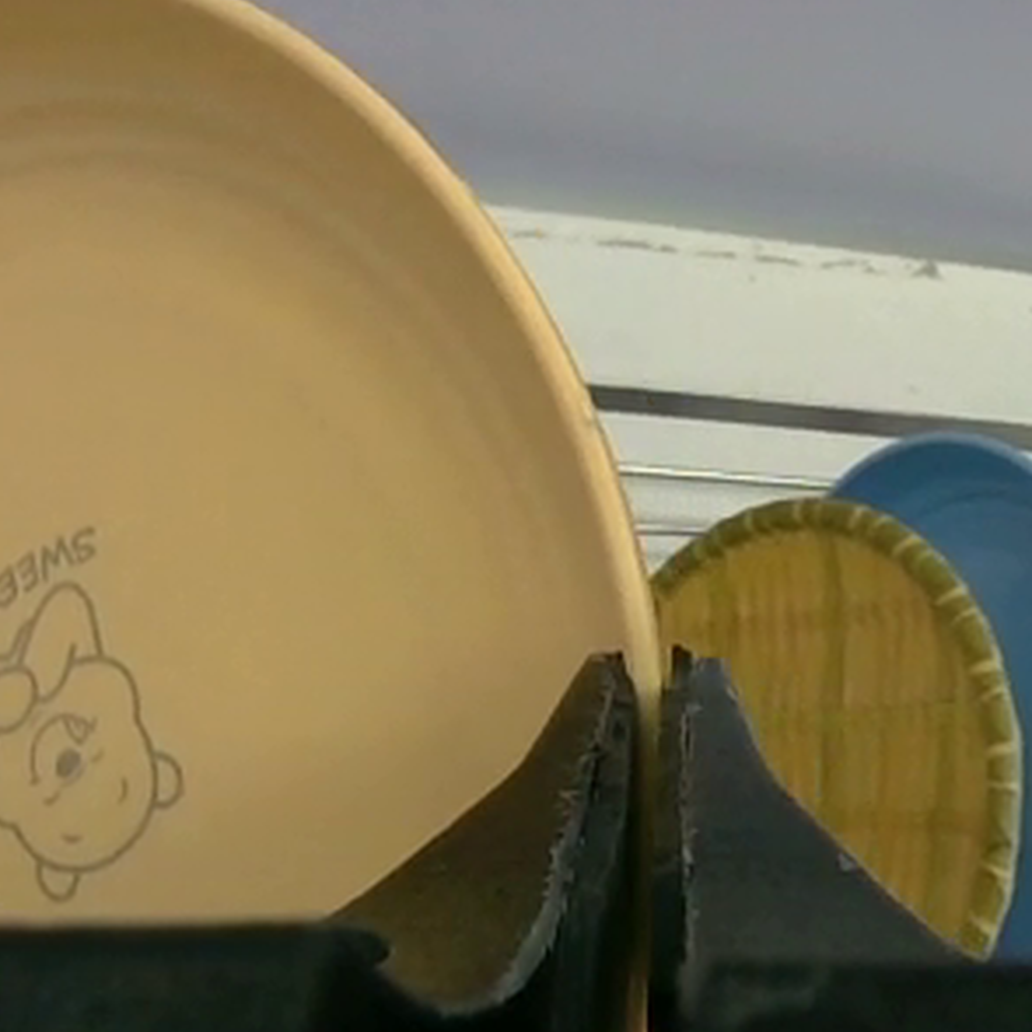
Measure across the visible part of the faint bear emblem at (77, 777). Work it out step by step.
Actual size ~ 3.0 cm
Opposite edges: (7, 652), (122, 856)
Size in pixels = sqrt((122 - 7)**2 + (856 - 652)**2) = 234 px
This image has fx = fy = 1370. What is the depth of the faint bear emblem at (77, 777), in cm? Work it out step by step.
Depth = focal length * actual size / size in pixels = 1370 * 3.0 / 234 = 17.6 cm
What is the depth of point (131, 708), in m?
0.17
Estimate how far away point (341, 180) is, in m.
0.16
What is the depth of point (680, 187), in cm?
66.5
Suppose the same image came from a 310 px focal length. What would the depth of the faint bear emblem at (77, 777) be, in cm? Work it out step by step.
Depth = focal length * actual size / size in pixels = 310 * 3.0 / 234 = 4.0 cm
